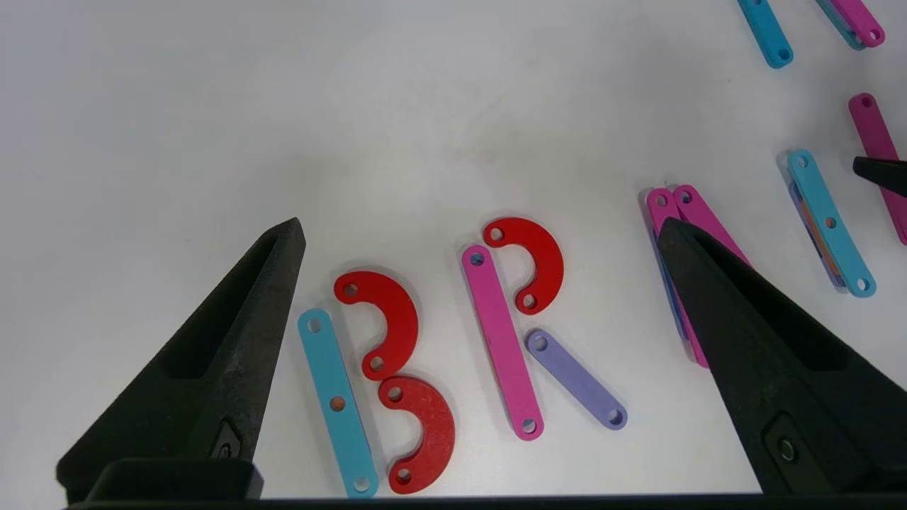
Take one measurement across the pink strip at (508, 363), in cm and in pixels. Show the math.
Real size ≈ 13.2 cm
Opposite edges: (472, 245), (532, 439)
Apparent size = √((532 − 472)² + (439 − 245)²) = 203 px
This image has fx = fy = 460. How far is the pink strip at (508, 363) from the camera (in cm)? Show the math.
Distance = focal length × real size ÷ apparent size = 460 × 13.2 ÷ 203 = 29.9 cm
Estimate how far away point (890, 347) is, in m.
0.343
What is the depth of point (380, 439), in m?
0.291
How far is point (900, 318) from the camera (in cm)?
34.8
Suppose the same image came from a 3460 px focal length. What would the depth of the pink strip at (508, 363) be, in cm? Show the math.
Distance = focal length × real size ÷ apparent size = 3460 × 13.2 ÷ 203 = 225.0 cm
